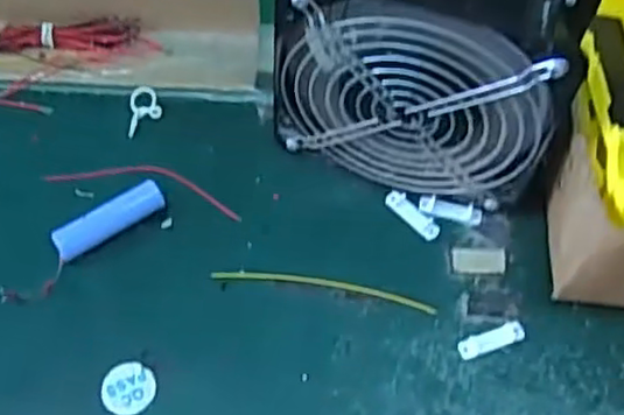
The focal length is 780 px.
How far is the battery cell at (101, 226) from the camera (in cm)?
45.2
